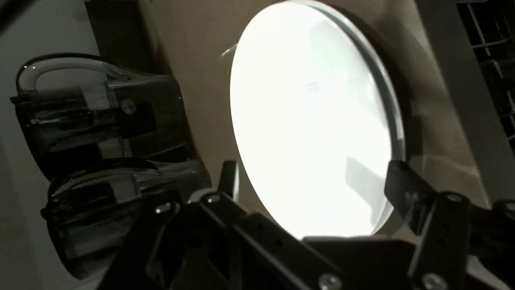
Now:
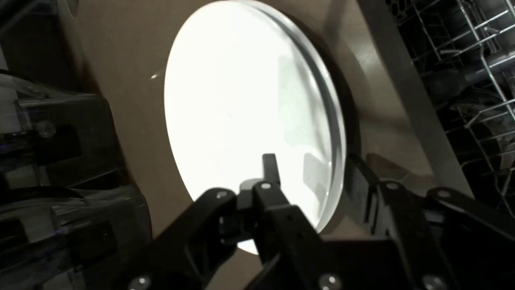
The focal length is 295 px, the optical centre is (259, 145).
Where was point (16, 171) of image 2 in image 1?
[106, 142]
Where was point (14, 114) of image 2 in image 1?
[104, 94]
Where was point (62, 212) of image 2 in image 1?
[141, 180]
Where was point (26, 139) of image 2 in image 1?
[114, 115]
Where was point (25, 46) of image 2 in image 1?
[111, 30]
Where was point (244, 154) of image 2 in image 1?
[296, 147]
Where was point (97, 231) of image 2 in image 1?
[168, 198]
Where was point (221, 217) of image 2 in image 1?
on the gripper
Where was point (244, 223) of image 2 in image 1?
on the gripper
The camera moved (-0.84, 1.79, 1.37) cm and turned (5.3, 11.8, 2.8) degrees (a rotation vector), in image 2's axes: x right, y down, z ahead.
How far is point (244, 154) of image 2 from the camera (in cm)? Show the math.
In image 1: (296, 147)
Lens distortion: small
Without the rotation = (296, 147) rotated by (-5.3, -11.8, -2.8) degrees = (236, 174)
Shift in y = 174 - 154 = 20 px
Pixels from centre = 174 - 145 = 29 px
Depth = (focal length * move down - pixels from centre * move ahead) / shift = (295 * 1.79 - 29 * 1.37) / 20 = (528.05 - 39.73) / 20 = 488.32 / 20 = 24.4 cm
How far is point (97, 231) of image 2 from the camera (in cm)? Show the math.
In image 1: (168, 198)
Lens distortion: small
Without the rotation = (168, 198) rotated by (-5.3, -11.8, -2.8) degrees = (97, 240)
Shift in y = 240 - 231 = 9 px, too small to triangulate
Depth ~ 46.3 cm
